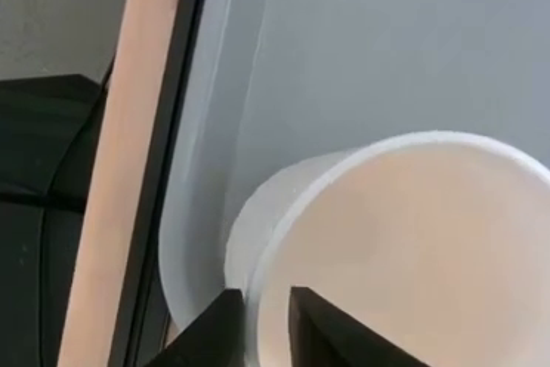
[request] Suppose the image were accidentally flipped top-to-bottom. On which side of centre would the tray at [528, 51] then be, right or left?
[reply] Right.
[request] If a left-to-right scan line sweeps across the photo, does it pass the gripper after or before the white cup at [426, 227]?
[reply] Before.
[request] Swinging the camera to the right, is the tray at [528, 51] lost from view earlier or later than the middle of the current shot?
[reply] Later.
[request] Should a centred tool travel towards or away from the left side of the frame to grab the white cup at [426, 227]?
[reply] Away from.
